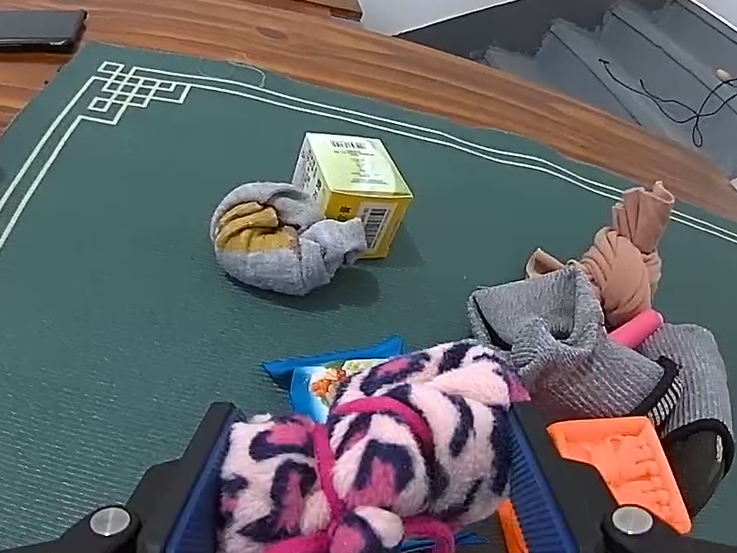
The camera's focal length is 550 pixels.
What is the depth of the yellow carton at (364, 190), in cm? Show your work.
Actual span ≈ 6.8 cm
Edge pixels: (310, 133), (399, 228)
Apparent span = √((399 - 310)² + (228 - 133)²) = 130 px
Distance from the camera = focal length · actual span / apparent span = 550 · 6.8 / 130 = 28.8 cm
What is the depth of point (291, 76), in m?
0.429
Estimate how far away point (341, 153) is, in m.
0.280
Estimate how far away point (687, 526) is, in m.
0.166
